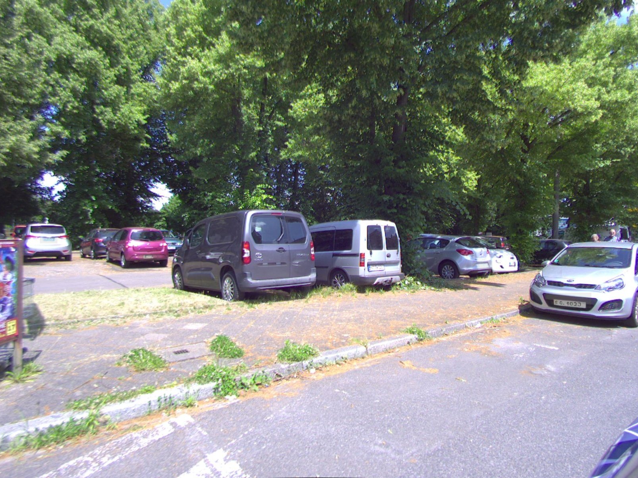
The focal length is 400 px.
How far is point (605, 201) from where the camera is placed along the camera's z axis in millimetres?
22456

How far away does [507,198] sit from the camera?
671 inches

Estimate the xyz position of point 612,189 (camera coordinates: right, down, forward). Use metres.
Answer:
(16.74, -2.74, 22.51)

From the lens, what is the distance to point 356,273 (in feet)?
29.3

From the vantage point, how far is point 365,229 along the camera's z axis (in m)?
8.99

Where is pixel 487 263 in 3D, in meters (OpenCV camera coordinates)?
(5.39, 0.77, 12.71)

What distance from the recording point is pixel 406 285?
32.2 ft

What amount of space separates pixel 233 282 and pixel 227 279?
0.24 meters

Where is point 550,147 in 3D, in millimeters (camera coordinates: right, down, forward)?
(10978, -4177, 18693)

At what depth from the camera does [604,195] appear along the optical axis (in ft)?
73.3

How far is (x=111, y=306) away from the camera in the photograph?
6572 mm

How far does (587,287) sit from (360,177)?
6.37 m

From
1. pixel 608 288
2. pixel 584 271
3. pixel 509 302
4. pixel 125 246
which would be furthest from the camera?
pixel 125 246

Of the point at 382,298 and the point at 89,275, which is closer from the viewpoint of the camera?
the point at 382,298

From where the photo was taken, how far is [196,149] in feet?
68.5

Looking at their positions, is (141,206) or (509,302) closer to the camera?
(509,302)

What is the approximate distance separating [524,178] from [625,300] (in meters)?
10.5

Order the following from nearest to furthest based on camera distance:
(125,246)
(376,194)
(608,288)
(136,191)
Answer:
(608,288), (376,194), (125,246), (136,191)

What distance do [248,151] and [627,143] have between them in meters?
18.9

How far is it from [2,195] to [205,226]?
28.1 metres

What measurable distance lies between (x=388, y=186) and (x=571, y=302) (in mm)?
5622

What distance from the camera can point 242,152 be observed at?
69.7ft

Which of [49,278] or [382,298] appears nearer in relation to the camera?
[382,298]
